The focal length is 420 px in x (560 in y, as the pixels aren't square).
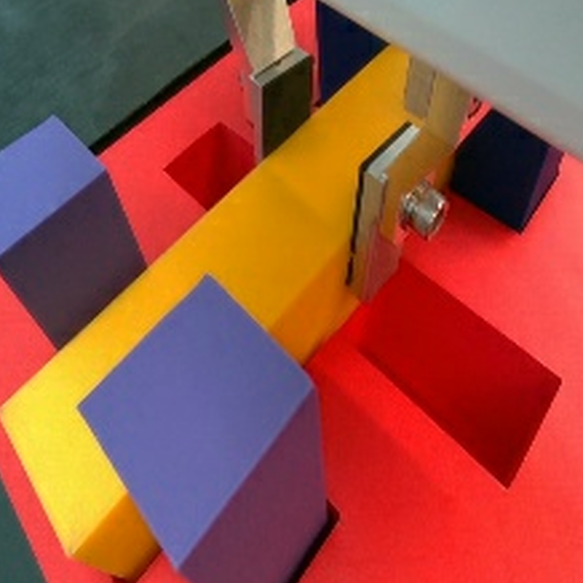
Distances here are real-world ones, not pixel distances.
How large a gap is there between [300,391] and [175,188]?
5.33 inches

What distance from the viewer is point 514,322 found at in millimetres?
135

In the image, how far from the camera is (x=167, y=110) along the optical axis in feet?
0.70

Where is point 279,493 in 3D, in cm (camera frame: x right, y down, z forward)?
(-0.2, 2.8, 7.6)

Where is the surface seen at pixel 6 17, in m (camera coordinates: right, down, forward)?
(-0.181, -0.130, 0.271)

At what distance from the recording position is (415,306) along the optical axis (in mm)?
158

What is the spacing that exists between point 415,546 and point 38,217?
11.1 centimetres

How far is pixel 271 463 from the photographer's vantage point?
0.07 metres

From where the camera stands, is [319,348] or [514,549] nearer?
[514,549]

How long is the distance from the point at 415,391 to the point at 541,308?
5.9 cm

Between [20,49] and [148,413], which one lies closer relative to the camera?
[148,413]

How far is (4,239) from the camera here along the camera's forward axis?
0.10m

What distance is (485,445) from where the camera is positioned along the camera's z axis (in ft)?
0.54

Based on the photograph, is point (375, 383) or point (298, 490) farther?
point (375, 383)

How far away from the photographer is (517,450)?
148 mm

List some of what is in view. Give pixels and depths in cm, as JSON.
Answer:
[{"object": "uprights", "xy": [217, 292], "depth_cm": 8.1}]

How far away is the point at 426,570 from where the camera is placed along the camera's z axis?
0.339 feet

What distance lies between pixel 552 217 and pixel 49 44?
30.5cm
